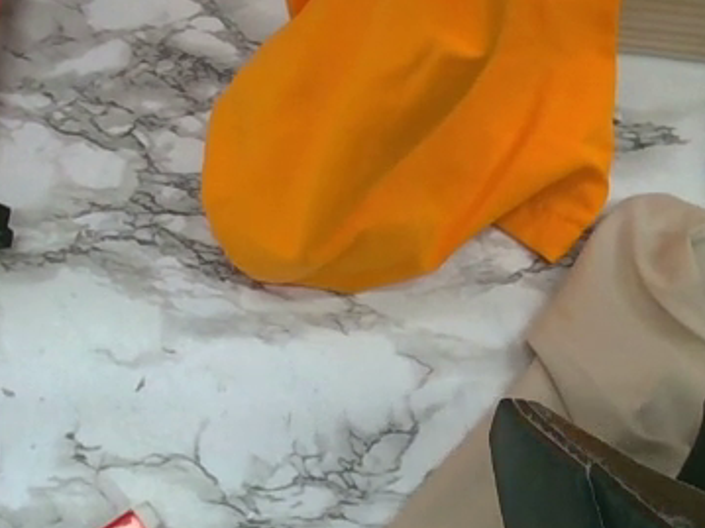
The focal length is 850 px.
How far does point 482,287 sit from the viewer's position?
15.84 inches

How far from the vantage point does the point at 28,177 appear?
391 mm

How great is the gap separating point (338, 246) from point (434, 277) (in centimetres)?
8.1

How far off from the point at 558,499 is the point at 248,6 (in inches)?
15.19

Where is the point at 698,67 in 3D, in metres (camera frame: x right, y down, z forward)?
(0.187, -0.106, 0.482)

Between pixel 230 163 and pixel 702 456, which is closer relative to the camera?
pixel 702 456

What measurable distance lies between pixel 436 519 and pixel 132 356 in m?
0.146

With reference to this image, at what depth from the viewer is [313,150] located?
11.76 inches

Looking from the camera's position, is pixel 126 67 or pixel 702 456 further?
pixel 126 67

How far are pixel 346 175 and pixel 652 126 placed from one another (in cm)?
23.2

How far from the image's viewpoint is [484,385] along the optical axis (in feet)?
1.249

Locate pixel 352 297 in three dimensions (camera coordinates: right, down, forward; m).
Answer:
(-0.001, 0.016, 0.390)

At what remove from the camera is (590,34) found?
401mm

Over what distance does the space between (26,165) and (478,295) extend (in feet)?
0.724

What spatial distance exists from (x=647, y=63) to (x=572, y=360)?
19.6 centimetres

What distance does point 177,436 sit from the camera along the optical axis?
13.76 inches

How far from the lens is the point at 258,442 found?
13.93 inches

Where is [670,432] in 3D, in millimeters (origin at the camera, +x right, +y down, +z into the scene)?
(128, 69, 350)

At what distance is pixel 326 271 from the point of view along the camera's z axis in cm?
36.1

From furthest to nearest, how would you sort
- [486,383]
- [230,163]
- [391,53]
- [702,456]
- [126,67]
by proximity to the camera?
1. [126,67]
2. [486,383]
3. [230,163]
4. [702,456]
5. [391,53]

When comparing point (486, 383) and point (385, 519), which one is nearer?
point (385, 519)

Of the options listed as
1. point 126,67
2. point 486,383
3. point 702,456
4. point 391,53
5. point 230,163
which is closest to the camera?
point 391,53

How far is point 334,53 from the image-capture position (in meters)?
0.296
